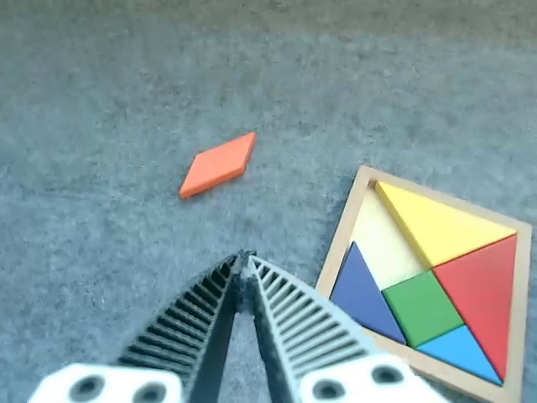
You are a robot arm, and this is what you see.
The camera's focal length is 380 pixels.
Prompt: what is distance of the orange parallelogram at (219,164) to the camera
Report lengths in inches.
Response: Roughly 10.7 in.

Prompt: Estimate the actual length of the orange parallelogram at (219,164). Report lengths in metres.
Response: Roughly 0.057 m.

